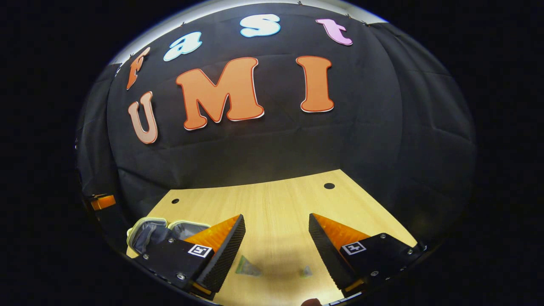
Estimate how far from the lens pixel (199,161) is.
61 cm
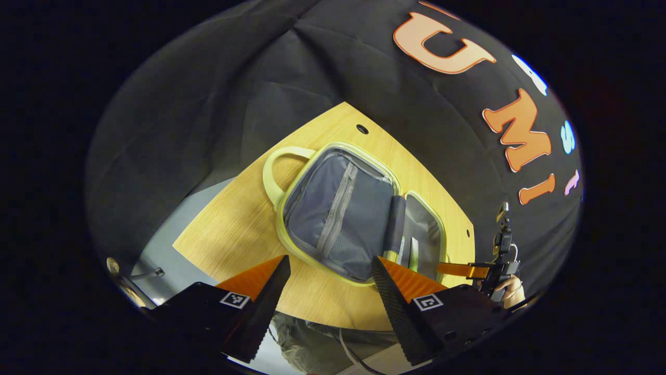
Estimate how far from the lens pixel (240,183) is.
27 cm
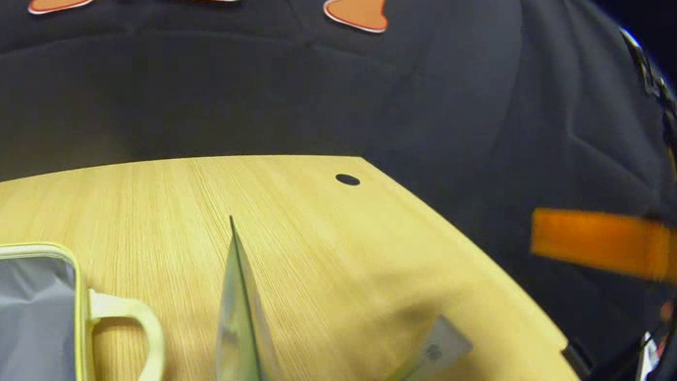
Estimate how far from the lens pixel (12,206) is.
32 cm
